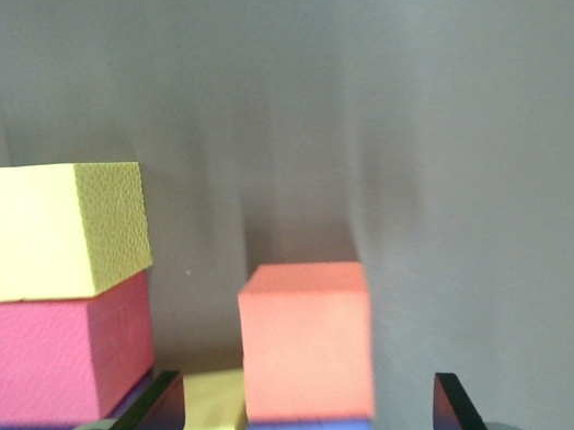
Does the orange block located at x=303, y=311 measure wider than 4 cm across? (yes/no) Yes
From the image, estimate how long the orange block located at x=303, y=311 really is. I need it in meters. 0.08 m
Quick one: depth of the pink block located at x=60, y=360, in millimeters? 196 mm
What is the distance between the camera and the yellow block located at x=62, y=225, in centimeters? 19 cm
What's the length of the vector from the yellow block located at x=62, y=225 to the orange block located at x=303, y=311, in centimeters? 11 cm
